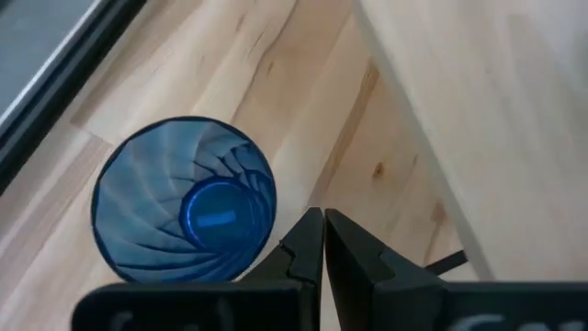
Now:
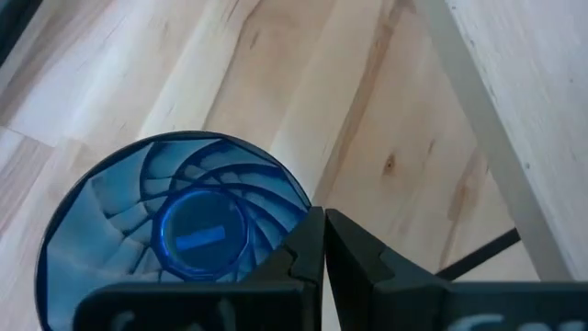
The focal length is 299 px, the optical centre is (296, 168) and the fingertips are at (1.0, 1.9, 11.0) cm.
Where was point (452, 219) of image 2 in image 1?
[436, 220]
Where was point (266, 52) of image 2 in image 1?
[278, 79]
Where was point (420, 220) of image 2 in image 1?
[406, 219]
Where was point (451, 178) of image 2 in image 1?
[434, 185]
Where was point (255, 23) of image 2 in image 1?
[271, 57]
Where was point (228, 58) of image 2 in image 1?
[247, 84]
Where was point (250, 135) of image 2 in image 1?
[260, 143]
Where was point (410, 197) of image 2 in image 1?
[397, 199]
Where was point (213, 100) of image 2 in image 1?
[233, 115]
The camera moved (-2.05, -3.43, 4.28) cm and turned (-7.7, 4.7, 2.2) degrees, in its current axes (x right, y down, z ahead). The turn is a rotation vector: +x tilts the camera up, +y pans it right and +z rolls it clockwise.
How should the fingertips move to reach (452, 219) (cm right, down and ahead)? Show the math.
Same point in image 1: (436, 220)
Lens distortion: small
Without the rotation = (436, 220) rotated by (7.7, -4.7, -2.2) degrees = (407, 174)
Parallax in x = 407 - 452 = -45 px
Pixels from centre = 407 - 296 = 111 px
Depth = (focal length * move right - pixels from centre * move ahead) / parallax = (299 * (-2.05) - 111 * 4.28) / (-45) = (-612.95 - 475.08) / (-45) = -1088.03 / (-45) = 24.2 cm
Right of the camera: about 12.8 cm
Down from the camera: about 4.1 cm
From the fingertips = (right, down, depth) - fingertips = (12.8, 4.1, 24.2) - (1.0, 1.9, 11.0) = (11.8, 2.2, 13.2) cm
Between the fingers? no
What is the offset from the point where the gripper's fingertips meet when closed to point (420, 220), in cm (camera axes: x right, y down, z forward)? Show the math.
Same point in image 1: (406, 219)
Lens distortion: small
Without the rotation = (406, 219) rotated by (7.7, -4.7, -2.2) degrees = (379, 174)
Parallax in y = 174 - 220 = -46 px
Pixels from centre = 174 - 168 = 6 px
Depth = (focal length * move down - pixels from centre * move ahead) / parallax = (299 * (-3.43) - 6 * 4.28) / (-46) = (-1025.57 - 25.68) / (-46) = -1051.25 / (-46) = 22.9 cm
Right of the camera = (x - centre x) * depth / focal length = (420 - 296) * 22.9 / 299 = 9.5 cm
Down from the camera = (y - centre y) * depth / focal length = (220 - 168) * 22.9 / 299 = 4.0 cm
From the fingertips = (right, down, depth) - fingertips = (9.5, 4.0, 22.9) - (1.0, 1.9, 11.0) = (8.5, 2.1, 11.9) cm
Between the fingers? no
